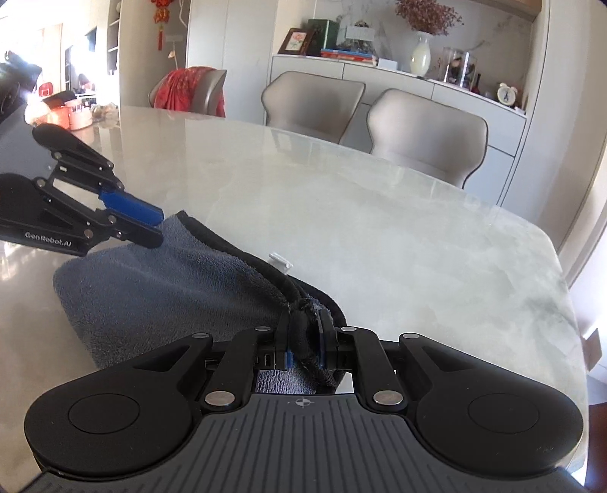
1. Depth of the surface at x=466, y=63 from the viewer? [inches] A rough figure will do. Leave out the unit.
38
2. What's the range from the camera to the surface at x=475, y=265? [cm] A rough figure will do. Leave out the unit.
28
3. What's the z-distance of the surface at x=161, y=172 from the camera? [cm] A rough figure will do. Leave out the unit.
37
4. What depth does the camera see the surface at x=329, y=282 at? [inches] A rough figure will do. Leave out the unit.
9
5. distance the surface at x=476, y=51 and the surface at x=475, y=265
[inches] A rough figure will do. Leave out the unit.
57
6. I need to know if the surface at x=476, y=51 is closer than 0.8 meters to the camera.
nope
